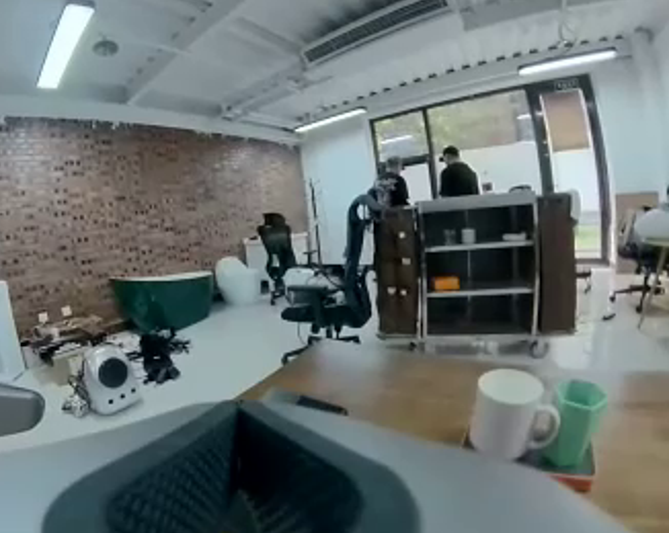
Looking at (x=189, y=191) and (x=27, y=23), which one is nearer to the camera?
(x=27, y=23)

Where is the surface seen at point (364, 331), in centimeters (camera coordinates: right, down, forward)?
(25.6, 53.3, 263.5)

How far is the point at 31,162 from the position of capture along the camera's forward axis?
1836mm

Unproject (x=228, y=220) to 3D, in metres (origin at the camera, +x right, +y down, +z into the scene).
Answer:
(-1.441, -0.646, 4.086)

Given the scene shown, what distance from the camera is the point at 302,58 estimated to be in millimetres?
2857

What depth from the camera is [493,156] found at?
4.17m

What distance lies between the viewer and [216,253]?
391.7cm

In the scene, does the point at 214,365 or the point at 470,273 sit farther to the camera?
the point at 470,273

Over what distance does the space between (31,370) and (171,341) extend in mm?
1251

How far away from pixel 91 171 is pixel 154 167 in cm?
78.2

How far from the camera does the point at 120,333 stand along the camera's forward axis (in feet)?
8.52

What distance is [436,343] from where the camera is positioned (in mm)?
2124

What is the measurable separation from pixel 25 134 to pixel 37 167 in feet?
1.17

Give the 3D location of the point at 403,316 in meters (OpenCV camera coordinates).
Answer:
(0.456, 0.328, 2.107)

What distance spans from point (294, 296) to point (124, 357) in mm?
1108

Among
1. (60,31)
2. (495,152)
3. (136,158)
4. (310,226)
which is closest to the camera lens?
(60,31)

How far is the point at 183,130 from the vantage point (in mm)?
3359

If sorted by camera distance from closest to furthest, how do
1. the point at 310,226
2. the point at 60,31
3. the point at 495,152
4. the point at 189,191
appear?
the point at 60,31 < the point at 189,191 < the point at 495,152 < the point at 310,226

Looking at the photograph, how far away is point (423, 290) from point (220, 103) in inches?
135.72

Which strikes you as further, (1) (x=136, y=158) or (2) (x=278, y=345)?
(1) (x=136, y=158)

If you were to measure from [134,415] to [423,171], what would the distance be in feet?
15.33

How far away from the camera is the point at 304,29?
2455mm

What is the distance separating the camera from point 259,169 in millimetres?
4609
